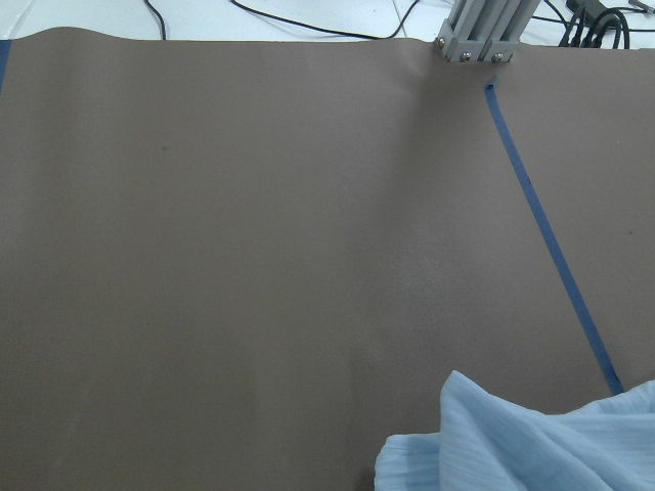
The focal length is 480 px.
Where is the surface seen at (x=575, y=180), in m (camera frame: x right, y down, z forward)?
(0.205, -0.056, 0.394)

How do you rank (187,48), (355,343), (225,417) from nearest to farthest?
1. (225,417)
2. (355,343)
3. (187,48)

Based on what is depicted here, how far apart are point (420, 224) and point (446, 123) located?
0.355ft

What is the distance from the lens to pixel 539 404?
0.297 m

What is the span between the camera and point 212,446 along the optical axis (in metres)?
0.258

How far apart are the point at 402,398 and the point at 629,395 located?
14.9 cm

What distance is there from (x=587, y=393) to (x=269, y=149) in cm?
27.6

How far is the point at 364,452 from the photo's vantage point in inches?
10.56

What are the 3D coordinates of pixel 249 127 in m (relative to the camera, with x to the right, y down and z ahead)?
(-0.061, -0.094, 0.369)

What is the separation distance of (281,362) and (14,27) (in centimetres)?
50.5

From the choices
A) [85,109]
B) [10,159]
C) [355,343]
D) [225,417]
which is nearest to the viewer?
[225,417]

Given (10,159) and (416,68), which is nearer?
(10,159)

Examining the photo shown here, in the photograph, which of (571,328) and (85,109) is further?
(85,109)

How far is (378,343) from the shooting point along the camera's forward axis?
30.1cm

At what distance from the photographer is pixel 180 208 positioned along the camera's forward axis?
12.82 inches

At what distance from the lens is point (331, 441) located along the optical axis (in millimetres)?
268

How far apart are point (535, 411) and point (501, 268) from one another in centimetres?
10.6

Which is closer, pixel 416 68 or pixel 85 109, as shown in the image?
pixel 85 109

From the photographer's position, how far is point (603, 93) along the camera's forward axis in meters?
0.454

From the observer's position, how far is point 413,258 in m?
0.335

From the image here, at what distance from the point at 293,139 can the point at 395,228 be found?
0.106 meters

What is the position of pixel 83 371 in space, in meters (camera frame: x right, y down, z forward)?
(-0.137, 0.069, 0.266)

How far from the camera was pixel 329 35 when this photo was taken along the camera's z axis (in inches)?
23.41
